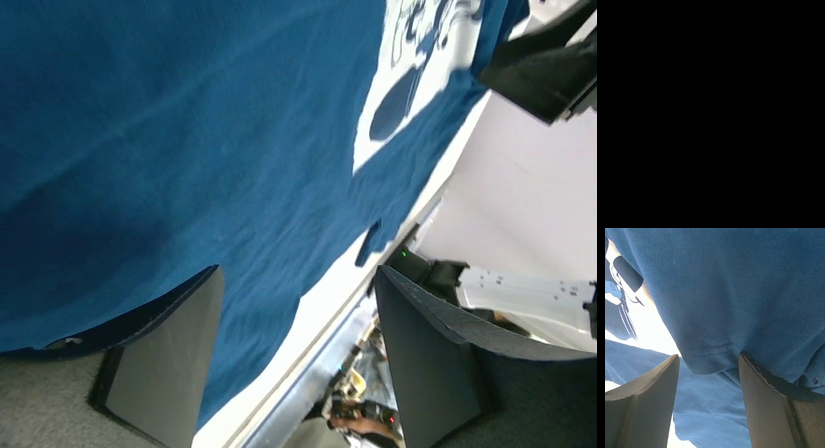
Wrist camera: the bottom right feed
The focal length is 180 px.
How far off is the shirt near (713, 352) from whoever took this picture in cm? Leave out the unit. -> 14.9
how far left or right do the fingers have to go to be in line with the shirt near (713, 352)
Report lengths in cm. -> 0.5 to the right
